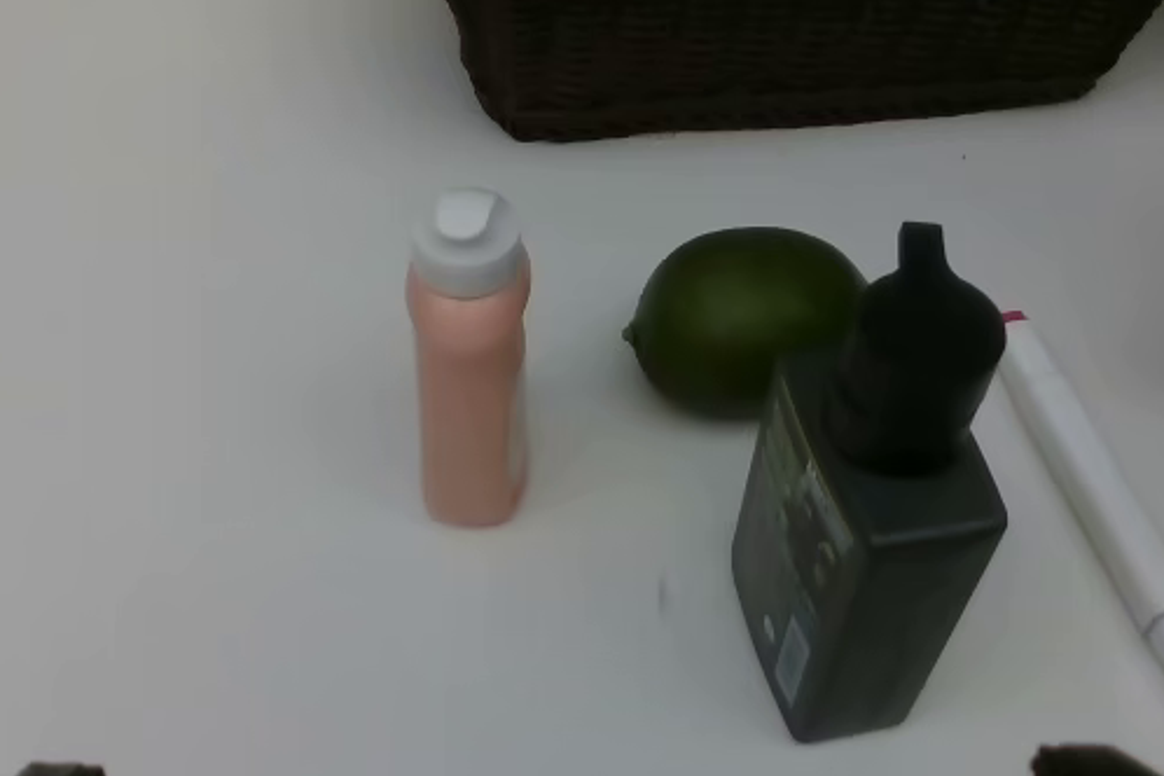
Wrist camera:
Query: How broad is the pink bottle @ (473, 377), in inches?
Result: 1.2 in
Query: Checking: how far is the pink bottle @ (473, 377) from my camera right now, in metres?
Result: 0.377 m
